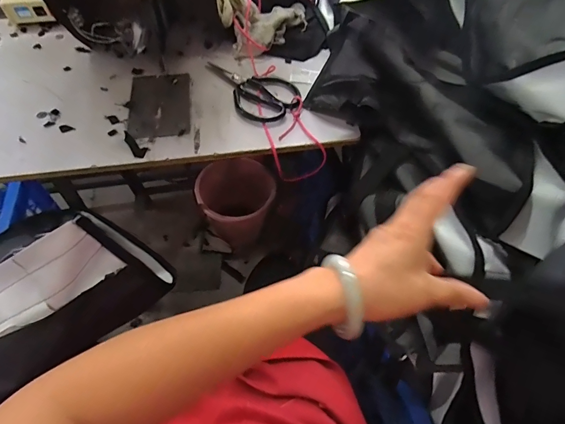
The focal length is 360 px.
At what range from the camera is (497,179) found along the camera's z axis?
16.64 inches

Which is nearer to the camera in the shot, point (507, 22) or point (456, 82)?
point (507, 22)

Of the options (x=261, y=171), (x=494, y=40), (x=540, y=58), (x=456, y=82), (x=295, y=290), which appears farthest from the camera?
(x=261, y=171)

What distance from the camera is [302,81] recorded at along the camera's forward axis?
2.001ft

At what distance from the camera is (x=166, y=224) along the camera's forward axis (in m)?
1.159

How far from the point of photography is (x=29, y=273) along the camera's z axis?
1.266 feet

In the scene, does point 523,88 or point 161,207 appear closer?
point 523,88

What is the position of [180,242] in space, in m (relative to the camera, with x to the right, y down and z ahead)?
(-0.333, 0.099, 1.178)

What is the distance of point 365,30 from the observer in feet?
1.761

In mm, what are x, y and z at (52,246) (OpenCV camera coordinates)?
(-237, 36, 374)

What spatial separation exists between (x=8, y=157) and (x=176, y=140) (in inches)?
9.23

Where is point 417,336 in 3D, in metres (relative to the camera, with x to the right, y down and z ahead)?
(0.157, 0.145, 0.423)

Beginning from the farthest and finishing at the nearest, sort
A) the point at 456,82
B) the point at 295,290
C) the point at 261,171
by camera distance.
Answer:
the point at 261,171 → the point at 456,82 → the point at 295,290

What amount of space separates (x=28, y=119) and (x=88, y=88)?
9.8cm

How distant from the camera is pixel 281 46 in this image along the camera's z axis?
649 mm

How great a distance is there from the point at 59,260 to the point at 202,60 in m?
0.422

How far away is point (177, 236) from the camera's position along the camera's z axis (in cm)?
117.5

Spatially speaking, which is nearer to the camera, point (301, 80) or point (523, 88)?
point (523, 88)

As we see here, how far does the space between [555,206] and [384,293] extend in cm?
26.9

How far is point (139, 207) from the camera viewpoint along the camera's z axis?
1.140 m

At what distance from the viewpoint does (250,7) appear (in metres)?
0.624

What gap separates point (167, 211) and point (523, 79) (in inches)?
38.77

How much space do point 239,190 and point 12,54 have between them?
639 mm
